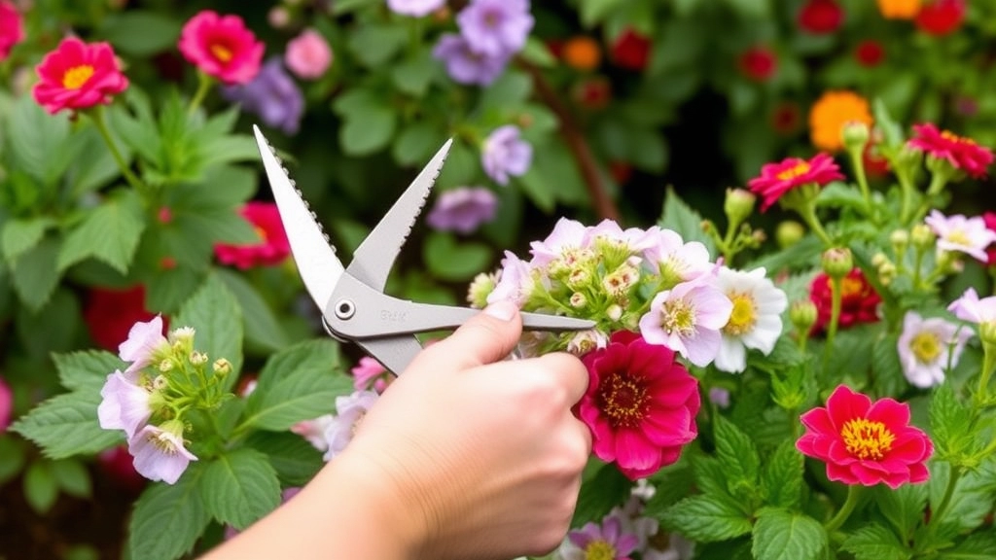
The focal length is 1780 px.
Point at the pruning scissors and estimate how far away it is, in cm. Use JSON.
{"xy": [373, 269], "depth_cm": 68.5}
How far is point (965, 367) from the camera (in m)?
0.81
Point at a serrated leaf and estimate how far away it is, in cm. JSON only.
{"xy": [297, 386], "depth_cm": 76.0}
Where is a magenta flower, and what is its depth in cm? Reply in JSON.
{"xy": [866, 440], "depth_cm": 67.3}
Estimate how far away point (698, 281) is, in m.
0.67
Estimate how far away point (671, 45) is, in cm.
132.9
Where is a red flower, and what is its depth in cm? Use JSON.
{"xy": [638, 404], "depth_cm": 67.8}
